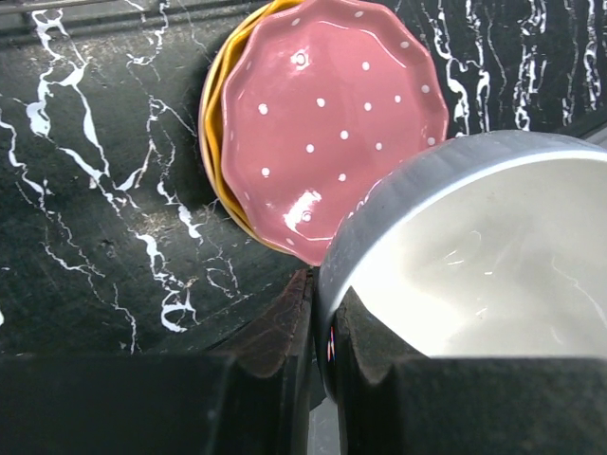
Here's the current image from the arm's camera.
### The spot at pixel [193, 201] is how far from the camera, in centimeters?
Roughly 32.6 centimeters.

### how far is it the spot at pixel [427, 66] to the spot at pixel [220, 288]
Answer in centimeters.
About 25.0 centimeters apart.

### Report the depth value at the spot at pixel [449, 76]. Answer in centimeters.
About 42.1 centimeters from the camera.

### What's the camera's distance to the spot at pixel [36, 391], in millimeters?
Depth: 33 millimeters.

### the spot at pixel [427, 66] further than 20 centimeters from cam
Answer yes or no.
Yes

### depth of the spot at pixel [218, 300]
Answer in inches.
About 13.9 inches from the camera.

